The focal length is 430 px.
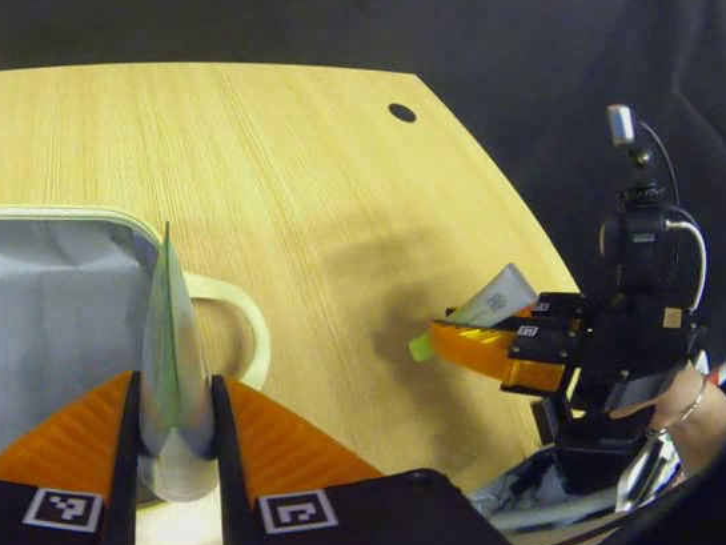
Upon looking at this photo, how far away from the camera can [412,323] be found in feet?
1.675

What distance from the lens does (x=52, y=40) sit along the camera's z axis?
398 mm

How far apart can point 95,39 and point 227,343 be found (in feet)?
1.722

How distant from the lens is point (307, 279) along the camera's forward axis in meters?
0.479

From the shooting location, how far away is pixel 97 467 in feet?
0.254

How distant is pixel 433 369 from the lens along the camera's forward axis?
0.490 metres

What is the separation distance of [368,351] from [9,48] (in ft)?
2.231

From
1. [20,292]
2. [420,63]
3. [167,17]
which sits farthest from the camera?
[420,63]

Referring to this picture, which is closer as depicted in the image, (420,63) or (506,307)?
(506,307)

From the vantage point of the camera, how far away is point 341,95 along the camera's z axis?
0.716m

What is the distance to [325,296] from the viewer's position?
47.8cm

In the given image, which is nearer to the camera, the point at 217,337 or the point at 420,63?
the point at 217,337

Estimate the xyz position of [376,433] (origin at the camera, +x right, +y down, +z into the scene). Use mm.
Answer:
(29, 186, 420)

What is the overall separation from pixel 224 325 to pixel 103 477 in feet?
1.081

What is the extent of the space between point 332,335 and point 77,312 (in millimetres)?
262

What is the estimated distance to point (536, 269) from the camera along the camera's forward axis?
669 mm

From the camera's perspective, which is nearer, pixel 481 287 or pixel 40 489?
pixel 40 489

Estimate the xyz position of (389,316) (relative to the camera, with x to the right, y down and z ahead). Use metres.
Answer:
(0.033, 0.058, 0.502)

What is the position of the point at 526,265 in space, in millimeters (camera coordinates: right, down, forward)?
(273, 0, 666)

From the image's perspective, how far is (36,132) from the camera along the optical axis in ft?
1.333

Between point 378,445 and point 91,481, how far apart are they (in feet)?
1.250

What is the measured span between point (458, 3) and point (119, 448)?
86.1cm

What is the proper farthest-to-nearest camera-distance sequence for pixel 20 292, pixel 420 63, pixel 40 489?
pixel 420 63 → pixel 20 292 → pixel 40 489
